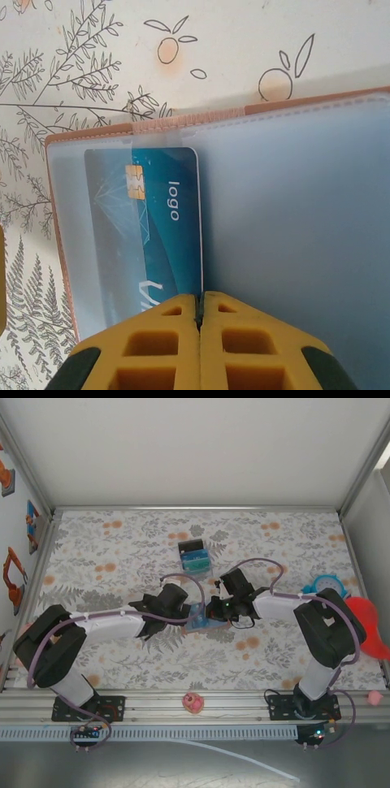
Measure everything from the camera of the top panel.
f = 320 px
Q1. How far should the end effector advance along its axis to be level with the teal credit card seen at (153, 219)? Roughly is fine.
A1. 15 millimeters

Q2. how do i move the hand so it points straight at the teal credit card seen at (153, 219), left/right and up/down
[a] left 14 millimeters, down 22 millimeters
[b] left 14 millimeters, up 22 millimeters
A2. [b] left 14 millimeters, up 22 millimeters

